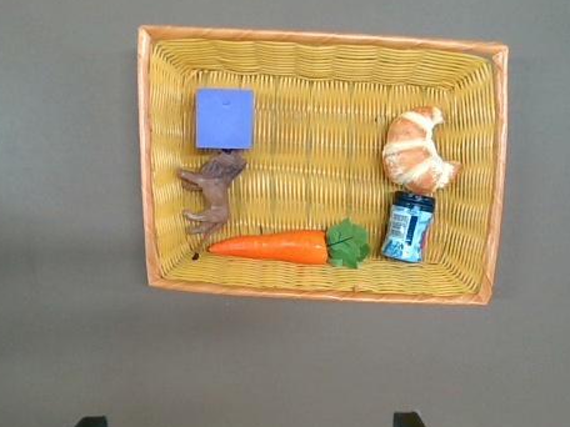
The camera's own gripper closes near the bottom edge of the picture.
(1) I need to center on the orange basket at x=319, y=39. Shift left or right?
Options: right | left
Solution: right
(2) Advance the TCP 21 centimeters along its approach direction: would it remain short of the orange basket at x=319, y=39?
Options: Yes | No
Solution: Yes
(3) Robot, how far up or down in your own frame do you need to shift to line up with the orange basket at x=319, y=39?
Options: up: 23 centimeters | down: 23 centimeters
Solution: up: 23 centimeters
